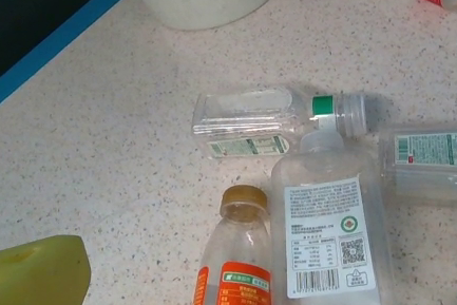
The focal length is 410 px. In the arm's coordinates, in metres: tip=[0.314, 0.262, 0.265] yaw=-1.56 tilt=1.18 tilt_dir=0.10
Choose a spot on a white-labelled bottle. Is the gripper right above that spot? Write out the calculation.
White-labelled bottle: at (327, 251)
Spot straight below the gripper: below the picture
Error right in the picture ≈ -0.016 m
Error up in the picture ≈ 0.077 m
Picture right, in the arm's axes = (cos(yaw), sin(yaw)) = (cos(-1.56), sin(-1.56)) = (0.011, -1.000)
Picture up, in the arm's axes = (-sin(yaw), cos(yaw)) = (1.000, 0.011)
Move = error right * picture right + error up * picture up = -0.016 * (0.011, -1.000) + 0.077 * (1.000, 0.011) = (0.077, 0.017) m
Target = tip + move = (0.314, 0.262) + (0.077, 0.017) = (0.391, 0.279) m
Length of the move = sqrt(0.077^2 + 0.017^2) = 0.079 m
Lined up (within 0.02 m)? 0.079 >= 0.02, so no
